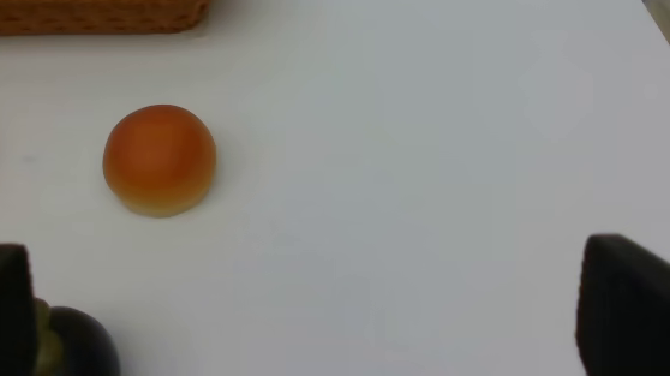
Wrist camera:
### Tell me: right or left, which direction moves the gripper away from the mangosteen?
right

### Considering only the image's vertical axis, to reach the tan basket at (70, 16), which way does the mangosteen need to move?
up

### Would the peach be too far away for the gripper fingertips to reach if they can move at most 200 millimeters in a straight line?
yes

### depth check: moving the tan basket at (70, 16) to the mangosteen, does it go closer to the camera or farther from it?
closer

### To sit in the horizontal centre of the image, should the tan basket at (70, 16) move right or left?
right

